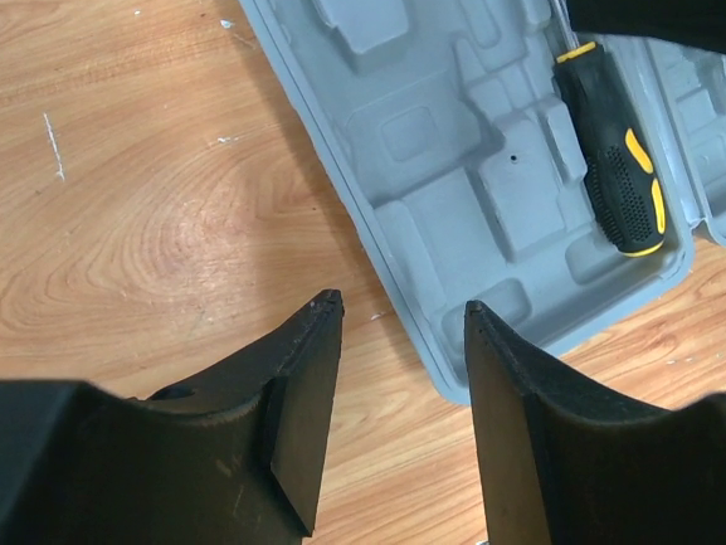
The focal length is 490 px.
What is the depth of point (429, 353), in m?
0.183
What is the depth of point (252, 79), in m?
0.175
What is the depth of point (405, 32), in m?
0.166
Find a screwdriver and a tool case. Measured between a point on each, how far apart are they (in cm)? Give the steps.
Screwdriver: pixel (620, 180), depth: about 18.3 cm
Tool case: pixel (409, 48), depth: about 17.9 cm
Difference across the image: about 9.2 cm
Depth difference = 18.3 - 17.9 = 0.4 cm
Distance = sqrt(difference across the image^2 + depth difference^2) = sqrt(9.2^2 + 0.4^2) = 9.2 cm
